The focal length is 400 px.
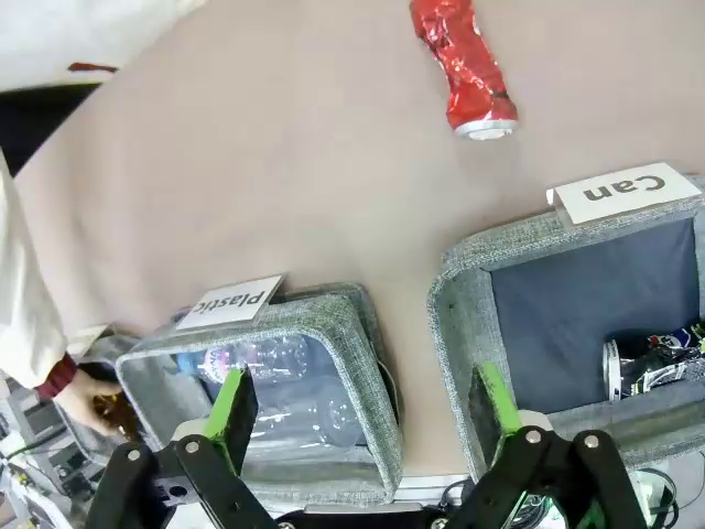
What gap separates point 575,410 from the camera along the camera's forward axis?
13.12 inches

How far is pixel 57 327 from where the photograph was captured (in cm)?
45.2

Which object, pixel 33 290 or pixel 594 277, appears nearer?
pixel 594 277

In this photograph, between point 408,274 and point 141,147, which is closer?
point 408,274

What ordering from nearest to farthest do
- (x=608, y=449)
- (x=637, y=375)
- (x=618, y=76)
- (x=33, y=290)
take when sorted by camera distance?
(x=608, y=449) → (x=618, y=76) → (x=637, y=375) → (x=33, y=290)

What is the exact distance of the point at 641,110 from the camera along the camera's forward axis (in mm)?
249

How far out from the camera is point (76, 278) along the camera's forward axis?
690 mm

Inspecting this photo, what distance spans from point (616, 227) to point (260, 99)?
0.36 m

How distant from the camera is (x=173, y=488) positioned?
0.09 meters

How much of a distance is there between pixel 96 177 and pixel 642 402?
32.27 inches

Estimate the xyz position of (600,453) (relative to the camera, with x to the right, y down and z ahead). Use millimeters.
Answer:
(62, 45, 79)

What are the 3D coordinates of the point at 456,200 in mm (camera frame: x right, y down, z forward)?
(92, -64, 342)

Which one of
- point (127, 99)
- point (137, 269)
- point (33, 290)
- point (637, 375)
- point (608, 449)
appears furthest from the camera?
point (137, 269)

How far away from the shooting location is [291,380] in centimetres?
44.1

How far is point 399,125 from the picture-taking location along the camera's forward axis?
345 mm

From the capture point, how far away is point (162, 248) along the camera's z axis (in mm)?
528

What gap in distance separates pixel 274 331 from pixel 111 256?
0.45m

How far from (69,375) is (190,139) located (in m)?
0.37

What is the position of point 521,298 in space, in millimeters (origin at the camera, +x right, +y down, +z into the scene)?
(150, 23, 332)

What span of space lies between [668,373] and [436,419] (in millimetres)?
252

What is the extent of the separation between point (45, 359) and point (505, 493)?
22.87 inches

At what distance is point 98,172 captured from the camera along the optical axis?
1.839 ft

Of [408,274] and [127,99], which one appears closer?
[408,274]
